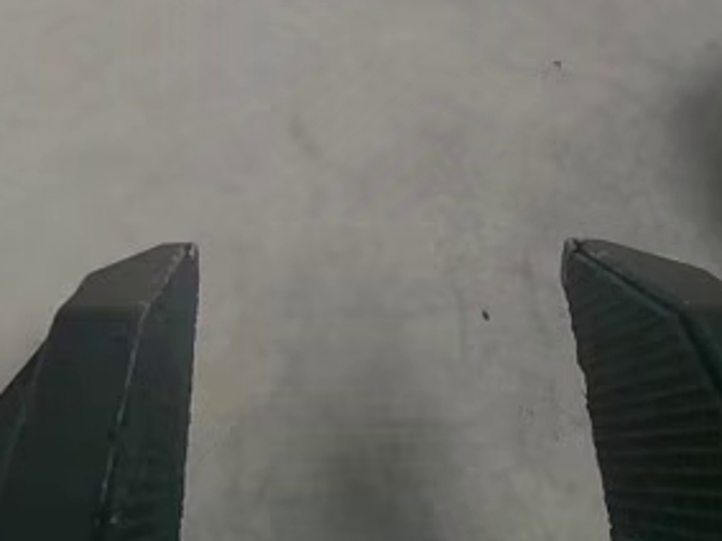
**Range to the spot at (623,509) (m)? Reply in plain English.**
Depth: 0.102 meters.

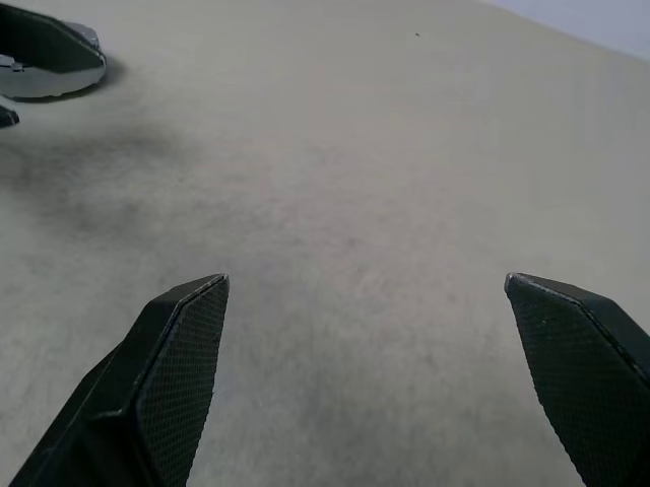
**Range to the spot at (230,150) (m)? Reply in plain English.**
Depth: 0.282 meters.

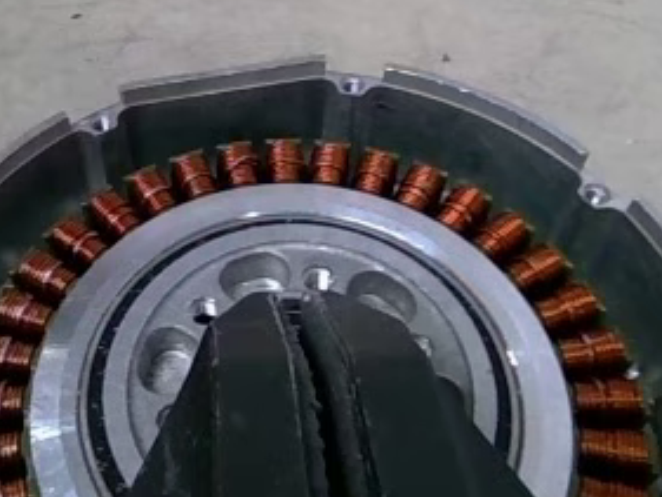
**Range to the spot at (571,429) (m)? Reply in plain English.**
Depth: 0.107 meters.

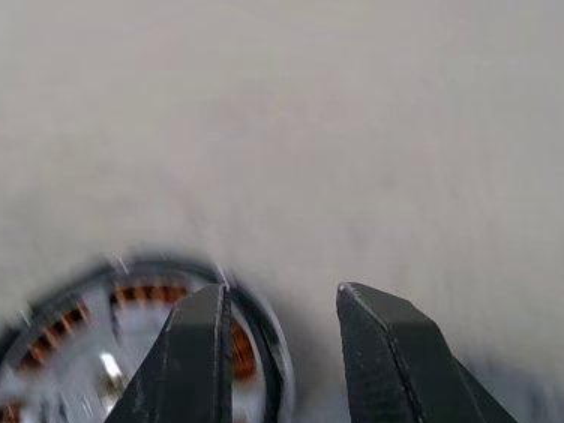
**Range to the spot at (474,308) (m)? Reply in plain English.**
Depth: 0.173 meters.

